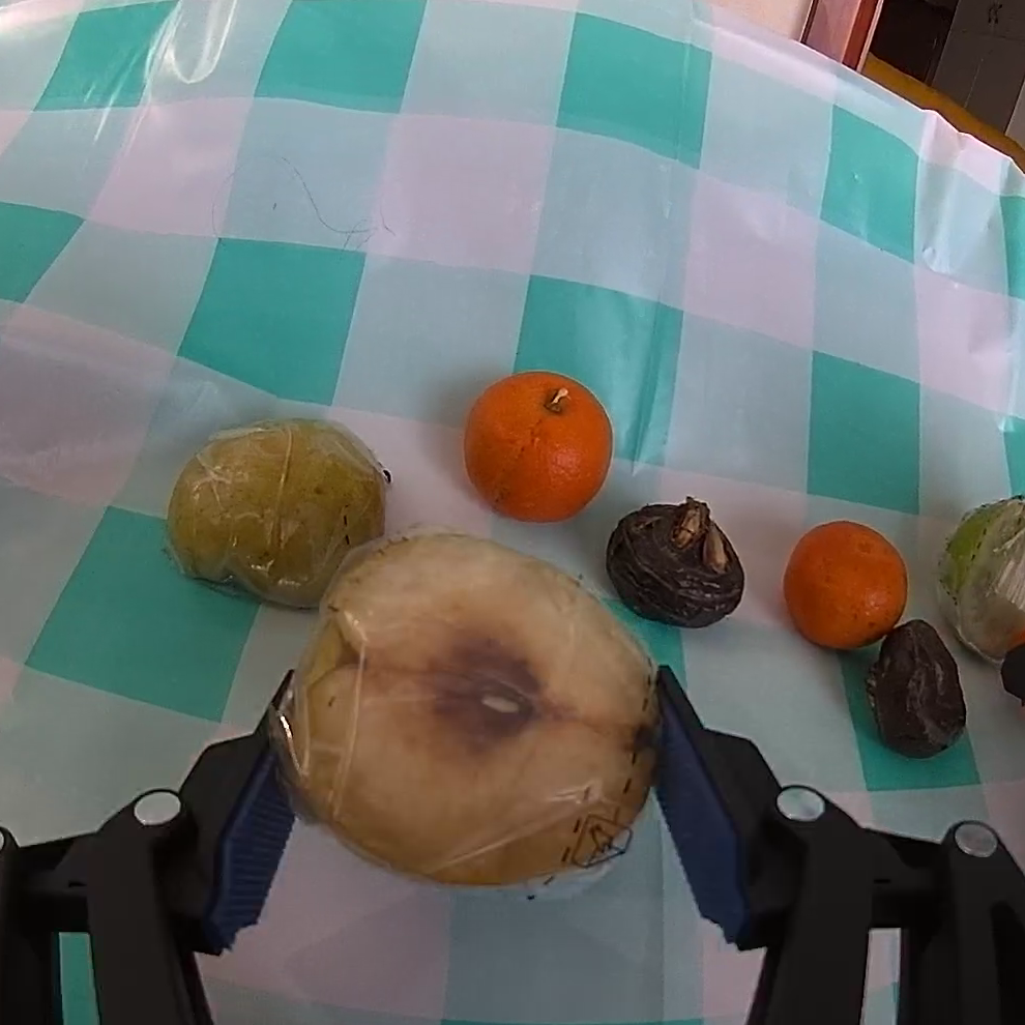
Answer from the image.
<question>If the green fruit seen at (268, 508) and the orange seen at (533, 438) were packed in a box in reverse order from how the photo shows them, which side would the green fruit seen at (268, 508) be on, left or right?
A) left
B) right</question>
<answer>B</answer>
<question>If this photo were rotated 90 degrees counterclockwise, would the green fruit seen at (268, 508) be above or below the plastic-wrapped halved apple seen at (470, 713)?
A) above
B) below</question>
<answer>B</answer>
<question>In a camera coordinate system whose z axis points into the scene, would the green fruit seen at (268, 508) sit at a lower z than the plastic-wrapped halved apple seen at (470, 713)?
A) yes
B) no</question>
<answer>B</answer>
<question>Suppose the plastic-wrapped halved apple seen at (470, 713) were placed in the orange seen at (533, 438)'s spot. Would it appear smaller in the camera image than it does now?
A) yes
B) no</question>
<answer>A</answer>
